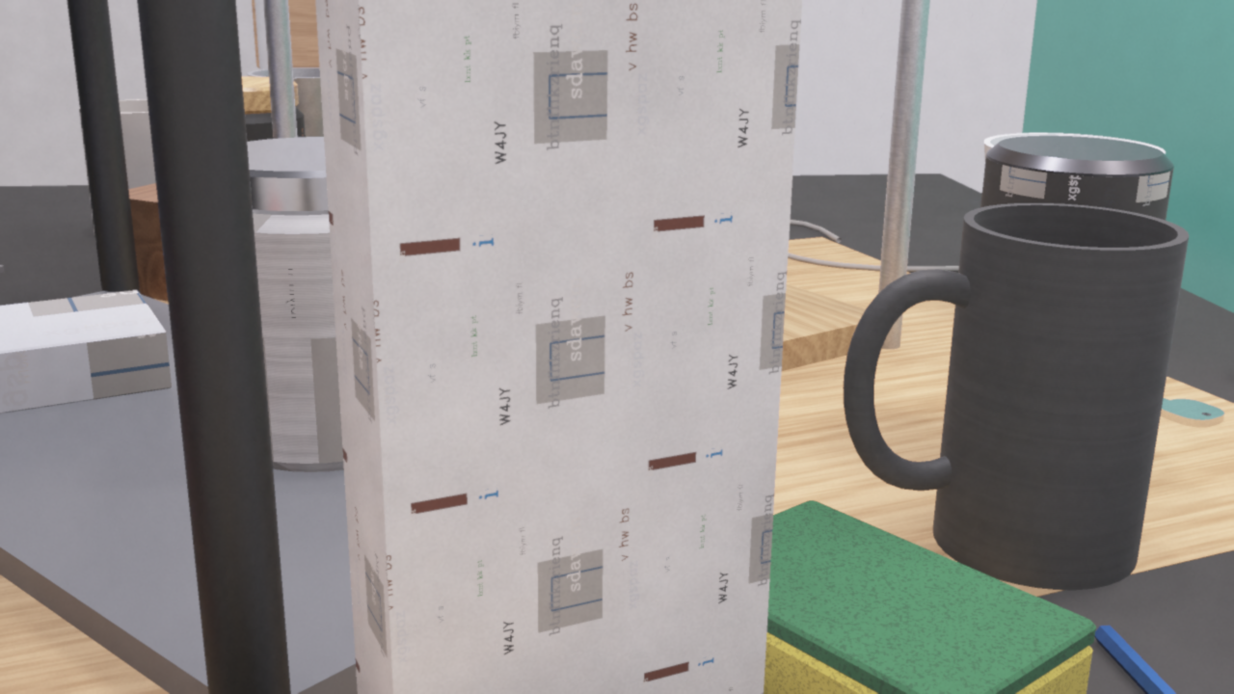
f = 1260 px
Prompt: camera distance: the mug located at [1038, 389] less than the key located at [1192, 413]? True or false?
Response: true

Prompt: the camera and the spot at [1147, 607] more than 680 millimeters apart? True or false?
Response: false

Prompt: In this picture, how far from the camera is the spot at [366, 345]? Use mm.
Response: 242 millimeters

